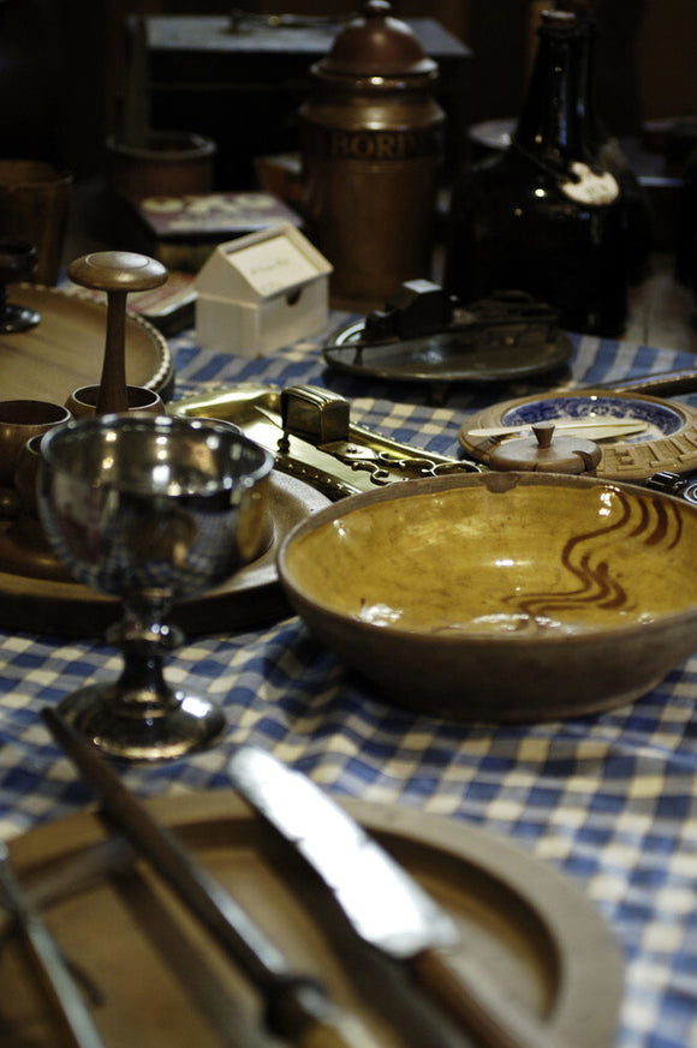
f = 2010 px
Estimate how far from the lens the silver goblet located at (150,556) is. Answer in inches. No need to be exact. ~32 inches
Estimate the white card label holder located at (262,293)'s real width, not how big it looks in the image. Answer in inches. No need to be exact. ~3 inches
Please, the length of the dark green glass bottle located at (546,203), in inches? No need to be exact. ~9 inches
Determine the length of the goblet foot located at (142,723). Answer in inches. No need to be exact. ~3 inches
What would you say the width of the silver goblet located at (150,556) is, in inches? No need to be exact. ~3 inches
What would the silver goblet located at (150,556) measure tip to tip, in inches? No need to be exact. ~6 inches
